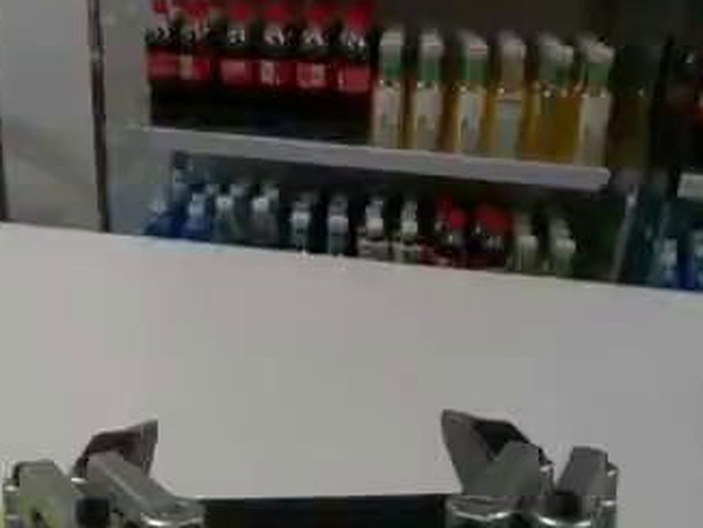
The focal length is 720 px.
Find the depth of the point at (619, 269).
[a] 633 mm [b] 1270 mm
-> [b] 1270 mm
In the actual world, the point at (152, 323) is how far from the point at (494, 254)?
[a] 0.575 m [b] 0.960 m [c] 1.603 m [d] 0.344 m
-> [b] 0.960 m
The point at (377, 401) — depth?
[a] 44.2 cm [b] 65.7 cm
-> [a] 44.2 cm
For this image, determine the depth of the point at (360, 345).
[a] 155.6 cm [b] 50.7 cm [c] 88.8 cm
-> [b] 50.7 cm
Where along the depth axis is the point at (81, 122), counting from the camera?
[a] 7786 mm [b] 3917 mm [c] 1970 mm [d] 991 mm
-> [c] 1970 mm
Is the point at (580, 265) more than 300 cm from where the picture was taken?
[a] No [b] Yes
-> [a] No
